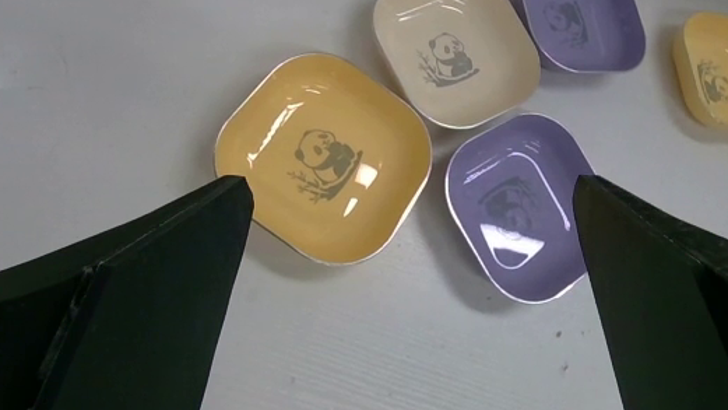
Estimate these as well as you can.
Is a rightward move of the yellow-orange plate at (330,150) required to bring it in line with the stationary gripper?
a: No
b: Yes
b
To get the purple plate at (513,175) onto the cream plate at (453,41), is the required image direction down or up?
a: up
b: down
a
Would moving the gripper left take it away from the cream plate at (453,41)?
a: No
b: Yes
b
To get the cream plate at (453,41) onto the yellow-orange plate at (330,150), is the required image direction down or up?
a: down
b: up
a
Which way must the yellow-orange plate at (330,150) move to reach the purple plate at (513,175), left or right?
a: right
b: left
a
